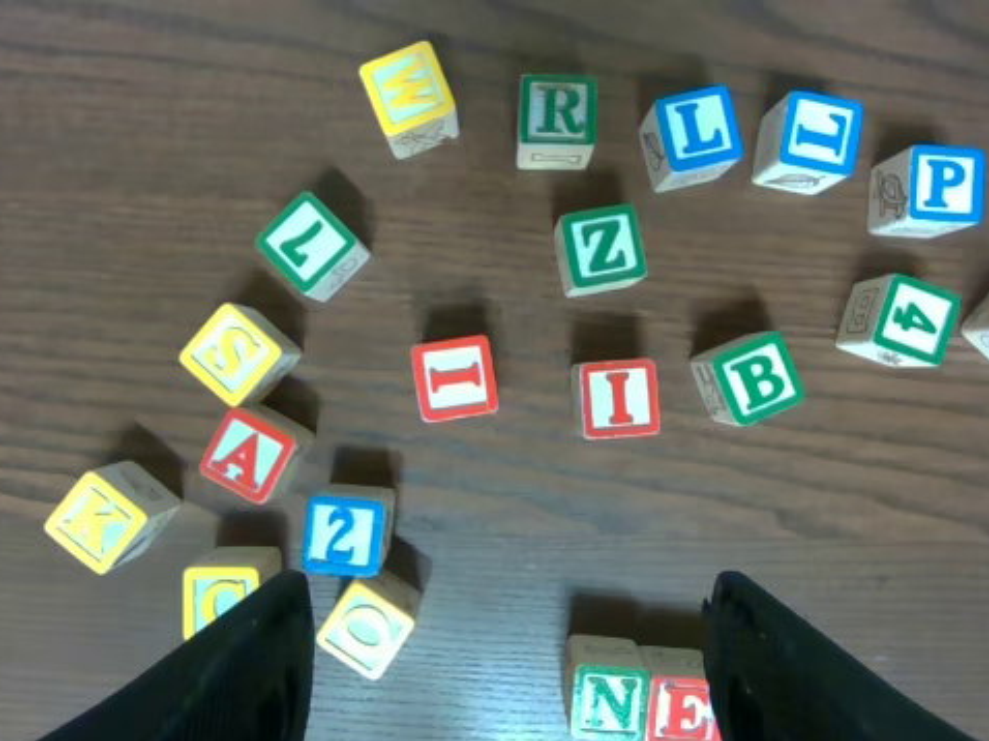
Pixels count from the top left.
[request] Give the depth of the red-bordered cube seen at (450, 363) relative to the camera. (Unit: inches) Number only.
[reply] 10.3
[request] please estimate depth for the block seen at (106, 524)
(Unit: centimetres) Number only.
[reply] 25.9
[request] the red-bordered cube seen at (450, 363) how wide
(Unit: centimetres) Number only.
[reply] 3.0
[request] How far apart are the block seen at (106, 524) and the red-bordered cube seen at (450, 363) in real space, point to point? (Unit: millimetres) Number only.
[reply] 147
